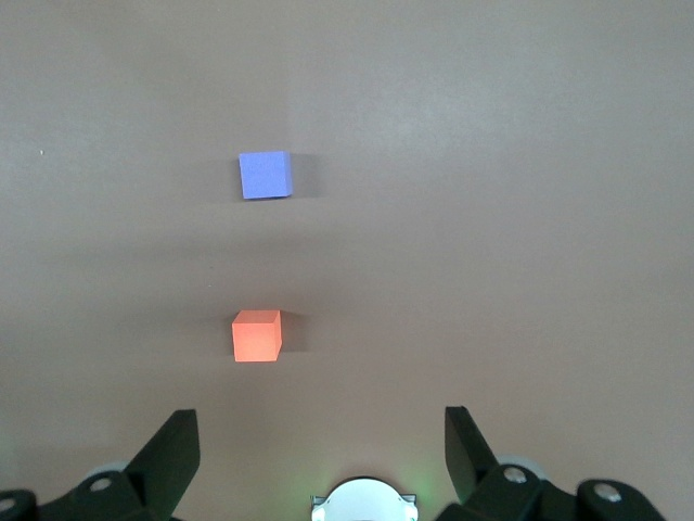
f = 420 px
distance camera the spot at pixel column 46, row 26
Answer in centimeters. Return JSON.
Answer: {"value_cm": 57.6}
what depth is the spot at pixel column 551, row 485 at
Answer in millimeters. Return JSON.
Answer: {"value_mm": 105}
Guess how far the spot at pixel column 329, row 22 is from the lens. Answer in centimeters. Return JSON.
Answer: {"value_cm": 57.1}
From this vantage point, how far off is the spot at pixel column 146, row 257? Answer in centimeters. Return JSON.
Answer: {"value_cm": 65.0}
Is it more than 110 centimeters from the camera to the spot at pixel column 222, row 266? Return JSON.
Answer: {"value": false}
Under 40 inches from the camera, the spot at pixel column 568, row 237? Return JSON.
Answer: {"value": true}
